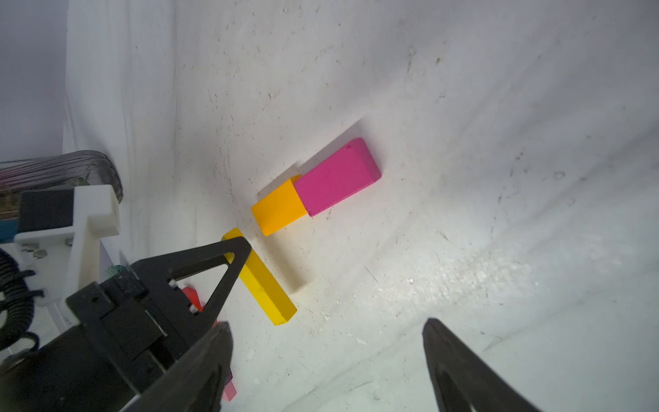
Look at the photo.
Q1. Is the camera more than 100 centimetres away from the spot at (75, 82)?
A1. No

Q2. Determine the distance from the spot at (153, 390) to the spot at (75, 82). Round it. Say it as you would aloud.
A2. Fifty-seven centimetres

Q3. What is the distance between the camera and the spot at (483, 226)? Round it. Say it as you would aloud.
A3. Thirteen centimetres

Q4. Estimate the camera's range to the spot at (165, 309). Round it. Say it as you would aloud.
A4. Fourteen centimetres

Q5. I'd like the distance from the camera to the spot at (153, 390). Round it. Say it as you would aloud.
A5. Six centimetres

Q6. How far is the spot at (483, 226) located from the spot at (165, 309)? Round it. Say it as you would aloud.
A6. Nineteen centimetres

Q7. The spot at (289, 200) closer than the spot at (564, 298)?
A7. No

